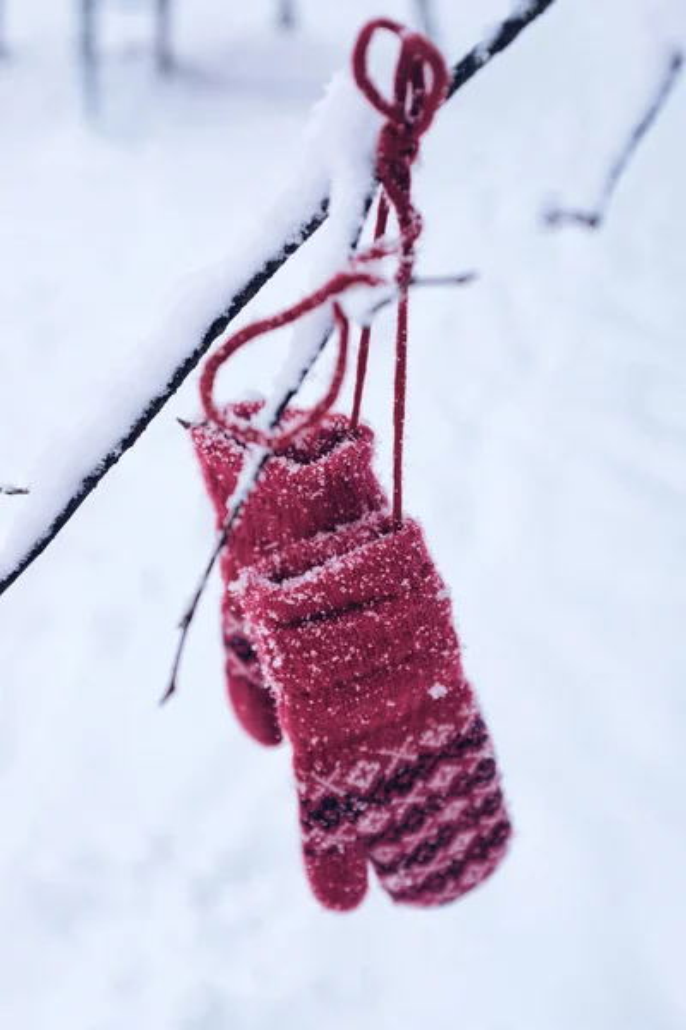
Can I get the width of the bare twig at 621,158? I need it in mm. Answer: 8
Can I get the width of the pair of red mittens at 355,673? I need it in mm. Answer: 139
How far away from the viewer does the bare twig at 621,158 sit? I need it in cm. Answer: 68.4
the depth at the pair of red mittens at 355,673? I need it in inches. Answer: 27.2
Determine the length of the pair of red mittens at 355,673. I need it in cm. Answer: 32.1
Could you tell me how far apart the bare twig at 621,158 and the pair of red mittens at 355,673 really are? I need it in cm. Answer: 34.2
